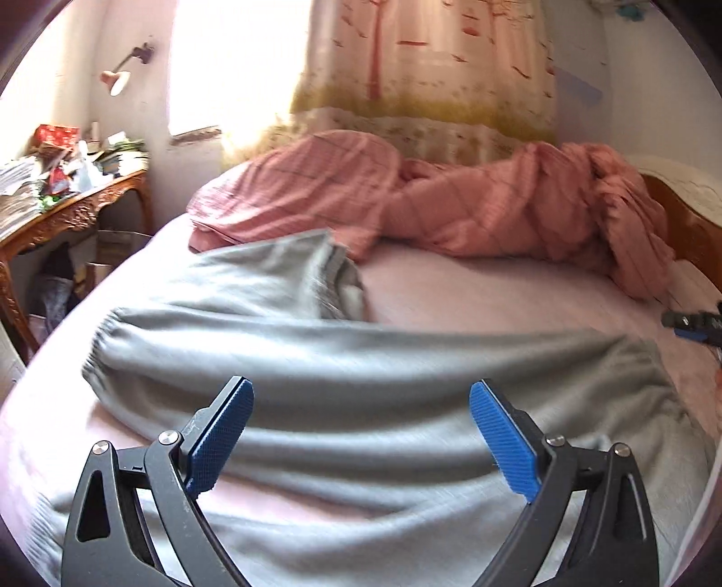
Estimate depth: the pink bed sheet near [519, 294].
464 mm.

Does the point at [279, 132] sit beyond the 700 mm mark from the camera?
Yep.

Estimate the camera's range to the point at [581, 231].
491 mm.

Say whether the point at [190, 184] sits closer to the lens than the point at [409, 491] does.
Nope.

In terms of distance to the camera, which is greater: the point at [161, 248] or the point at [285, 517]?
The point at [161, 248].

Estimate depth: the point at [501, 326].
385 mm.

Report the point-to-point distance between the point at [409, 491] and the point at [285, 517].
99 mm.

